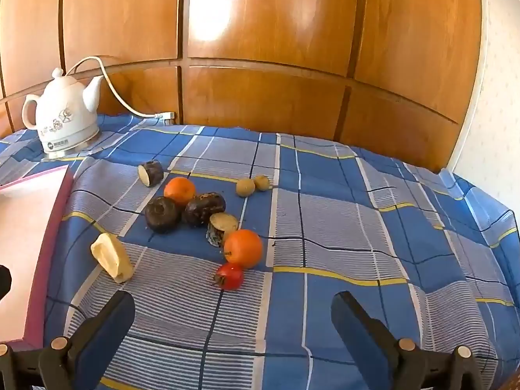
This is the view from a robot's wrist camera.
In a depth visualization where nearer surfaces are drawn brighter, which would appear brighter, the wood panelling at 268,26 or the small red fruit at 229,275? the small red fruit
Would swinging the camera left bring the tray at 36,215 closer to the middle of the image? yes
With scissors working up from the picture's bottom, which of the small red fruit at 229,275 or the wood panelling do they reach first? the small red fruit
